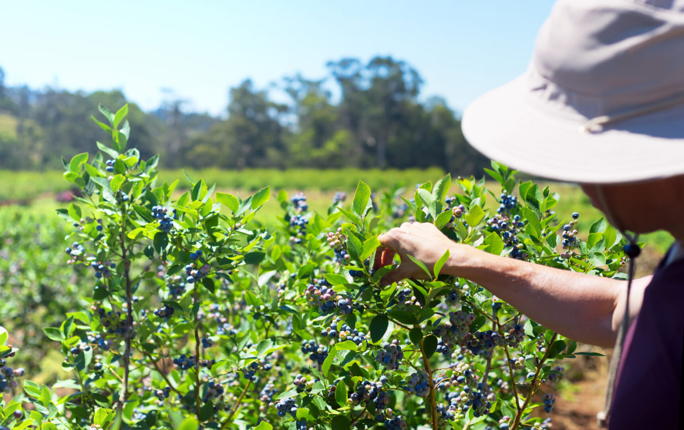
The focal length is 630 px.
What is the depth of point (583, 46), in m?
0.699
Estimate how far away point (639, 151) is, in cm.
68.2
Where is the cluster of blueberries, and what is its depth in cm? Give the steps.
Position in the image: (343, 333)
Endpoints: (321, 330), (365, 338)
Apparent span = sqrt((365 - 321)**2 + (338 - 330)**2) = 45 px
Physical span ~ 7.3 cm
Depth = focal length * physical span / apparent span = 630 * 7.3 / 45 = 102.2 cm
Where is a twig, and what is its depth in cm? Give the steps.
Position in the image: (128, 317)
Endpoints: (120, 413), (124, 210)
Apparent span = sqrt((124 - 120)**2 + (413 - 210)**2) = 203 px
Physical span ~ 38.8 cm
Depth = focal length * physical span / apparent span = 630 * 38.8 / 203 = 120.4 cm
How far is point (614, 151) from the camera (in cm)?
69.1
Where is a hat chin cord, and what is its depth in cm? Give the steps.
Position in the image: (624, 325)
Endpoints: (602, 187), (606, 427)
Apparent span = sqrt((606 - 602)**2 + (427 - 187)**2) = 240 px
Physical span ~ 29.4 cm
Depth = focal length * physical span / apparent span = 630 * 29.4 / 240 = 77.2 cm
